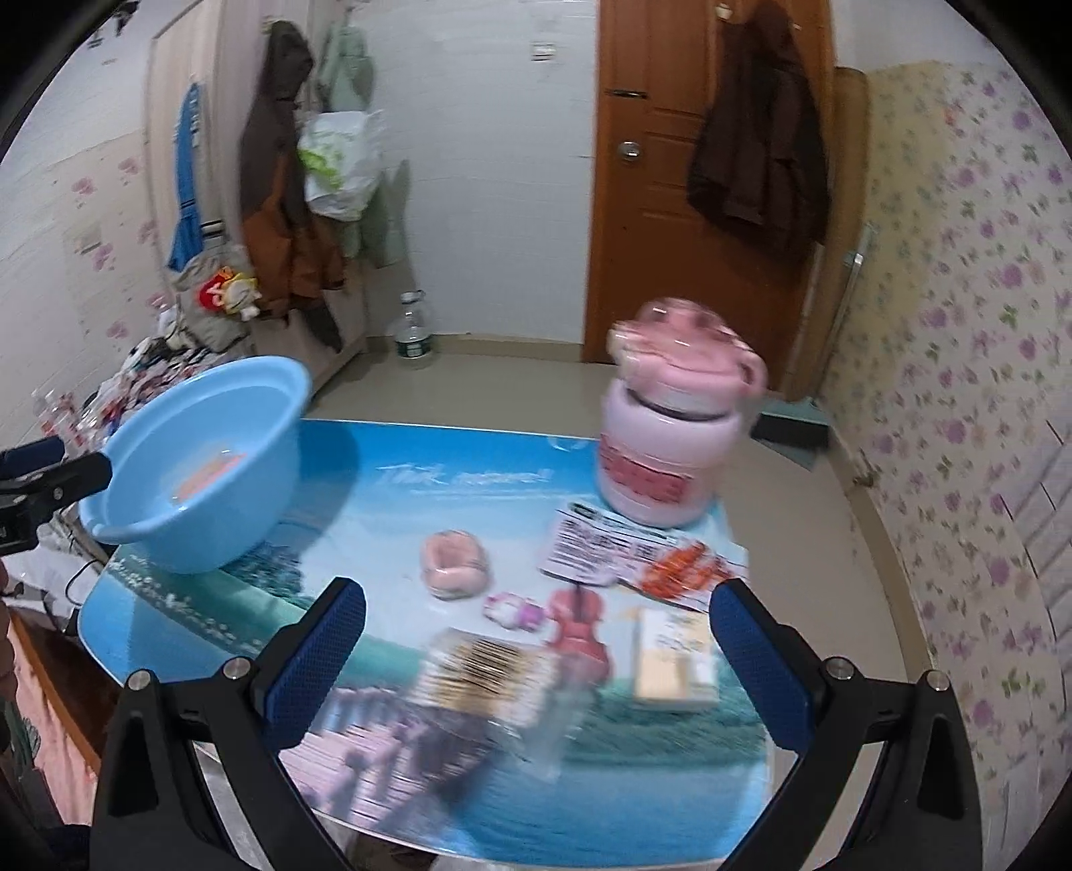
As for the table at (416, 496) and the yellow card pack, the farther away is the table.
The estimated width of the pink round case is 1.7 inches.
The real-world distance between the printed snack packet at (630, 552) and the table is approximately 7.1 inches.
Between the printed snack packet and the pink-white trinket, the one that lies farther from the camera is the printed snack packet.
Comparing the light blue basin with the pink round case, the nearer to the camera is the pink round case.
